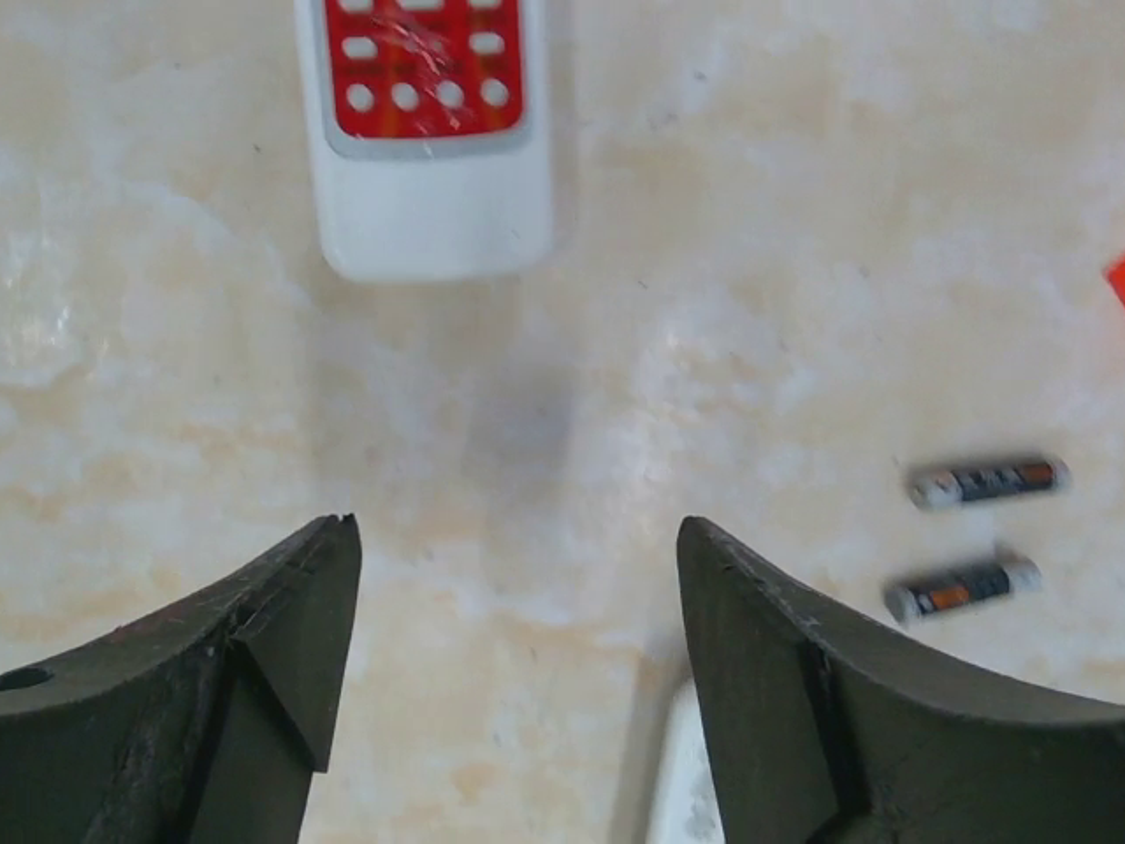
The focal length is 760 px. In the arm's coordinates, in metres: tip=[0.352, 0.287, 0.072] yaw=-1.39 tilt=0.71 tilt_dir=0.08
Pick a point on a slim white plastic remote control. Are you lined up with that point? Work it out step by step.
Slim white plastic remote control: at (426, 69)
Spot straight below the gripper: (498, 471)
Error right in the picture ≈ -0.016 m
Error up in the picture ≈ 0.093 m
Picture right, in the arm's axes = (cos(yaw), sin(yaw)) = (cos(-1.39), sin(-1.39)) = (0.180, -0.984)
Picture up, in the arm's axes = (-sin(yaw), cos(yaw)) = (0.984, 0.180)
Move = error right · picture right + error up · picture up = -0.016 · (0.180, -0.984) + 0.093 · (0.984, 0.180) = (0.089, 0.032) m
Target = tip + move = (0.352, 0.287) + (0.089, 0.032) = (0.441, 0.319) m
Length of the move = √(0.089² + 0.032²) = 0.095 m
Lined up (within 0.02 m)? 0.095 ≥ 0.02, so no
